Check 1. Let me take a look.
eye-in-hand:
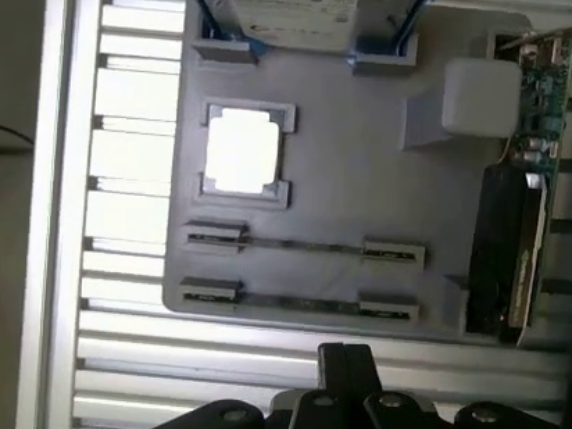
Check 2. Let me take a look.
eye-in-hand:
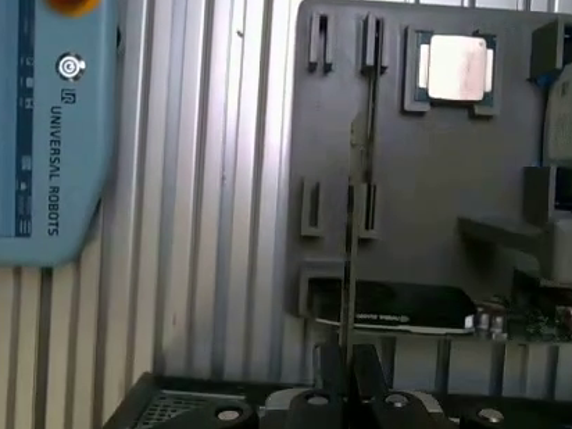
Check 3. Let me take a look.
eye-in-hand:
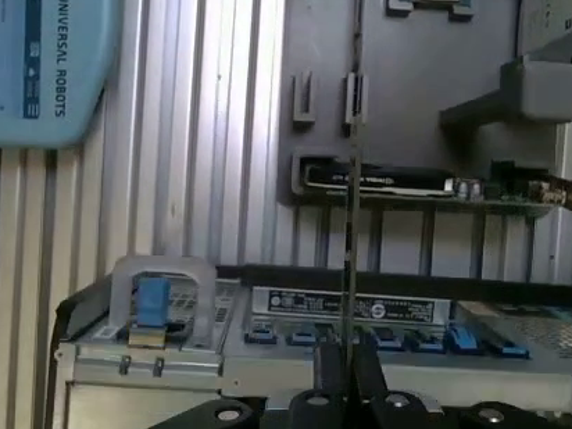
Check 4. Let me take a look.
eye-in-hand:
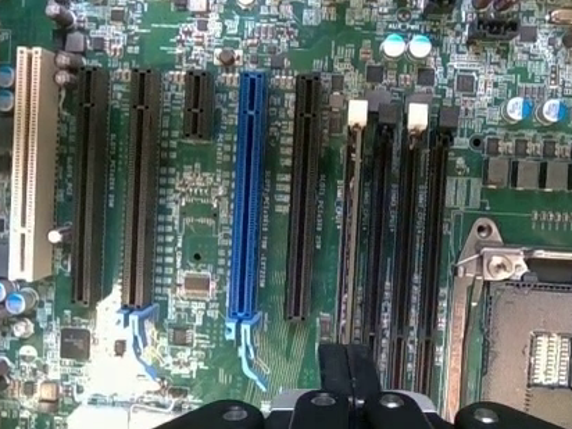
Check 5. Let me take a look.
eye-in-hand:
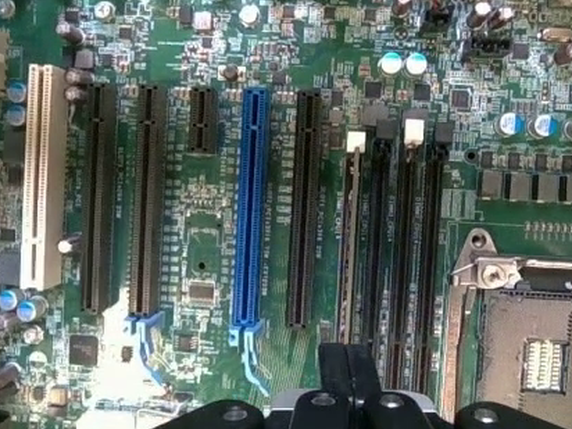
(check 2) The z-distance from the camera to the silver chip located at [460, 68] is 35.4 centimetres.
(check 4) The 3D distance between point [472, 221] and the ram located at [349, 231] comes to 4.6 centimetres.
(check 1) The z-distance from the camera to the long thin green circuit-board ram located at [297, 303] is 34.9 centimetres.
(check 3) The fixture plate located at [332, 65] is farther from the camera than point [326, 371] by 26.1 centimetres.
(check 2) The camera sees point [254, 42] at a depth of 37.3 centimetres.
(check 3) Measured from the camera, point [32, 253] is 40.1 centimetres away.
